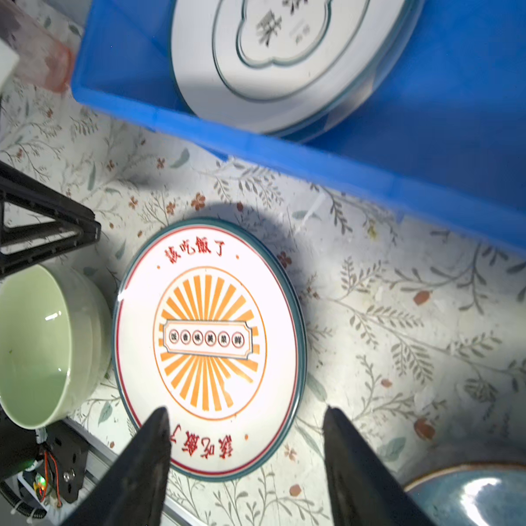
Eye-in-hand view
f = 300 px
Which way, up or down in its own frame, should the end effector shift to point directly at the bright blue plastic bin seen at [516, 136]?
Up.

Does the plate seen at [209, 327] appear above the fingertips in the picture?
Yes.

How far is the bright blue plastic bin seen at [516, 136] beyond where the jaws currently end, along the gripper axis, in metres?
0.121m.

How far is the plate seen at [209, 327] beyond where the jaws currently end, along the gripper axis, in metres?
0.146m.

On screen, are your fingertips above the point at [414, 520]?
Yes.

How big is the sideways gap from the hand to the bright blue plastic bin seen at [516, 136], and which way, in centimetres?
Right: 16.0cm.

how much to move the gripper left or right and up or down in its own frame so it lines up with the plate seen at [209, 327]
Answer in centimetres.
Left: 3.2cm, then down: 8.3cm.

